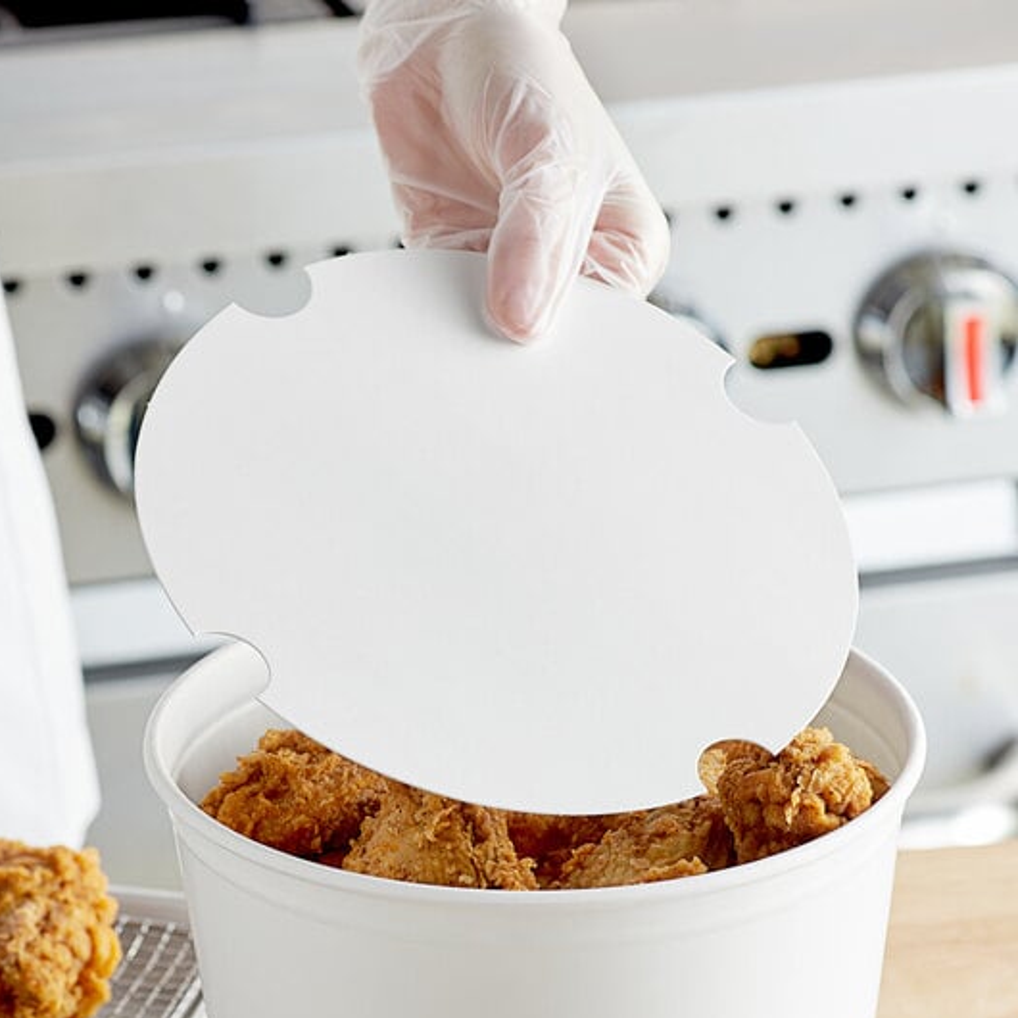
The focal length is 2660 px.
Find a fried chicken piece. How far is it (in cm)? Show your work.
Location: (438, 844)
Endpoints: (362, 828), (533, 863)
Span in pixels = sqrt((533 - 362)^2 + (863 - 828)^2) = 175 px
True span ≈ 4.9 cm
Distance from the camera = focal length * true span / span in pixels = 2660 * 4.9 / 175 = 74.5 cm
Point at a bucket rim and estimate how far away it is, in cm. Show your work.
Location: (465, 896)
Endpoints: (171, 815), (897, 821)
Span in pixels = sqrt((897 - 171)^2 + (821 - 815)^2) = 726 px
True span ≈ 19.2 cm
Distance from the camera = focal length * true span / span in pixels = 2660 * 19.2 / 726 = 70.3 cm
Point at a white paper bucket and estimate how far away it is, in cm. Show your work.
Location: (533, 974)
Endpoints: (198, 957), (872, 992)
Span in pixels = sqrt((872 - 198)^2 + (992 - 957)^2) = 675 px
True span ≈ 18.1 cm
Distance from the camera = focal length * true span / span in pixels = 2660 * 18.1 / 675 = 71.3 cm
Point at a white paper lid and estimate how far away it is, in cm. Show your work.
Location: (494, 534)
Endpoints: (148, 419), (846, 650)
Span in pixels = sqrt((846 - 148)^2 + (650 - 419)^2) = 735 px
True span ≈ 20.3 cm
Distance from the camera = focal length * true span / span in pixels = 2660 * 20.3 / 735 = 73.5 cm
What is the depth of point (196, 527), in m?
0.72
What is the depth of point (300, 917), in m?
0.70
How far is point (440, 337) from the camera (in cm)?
77.0
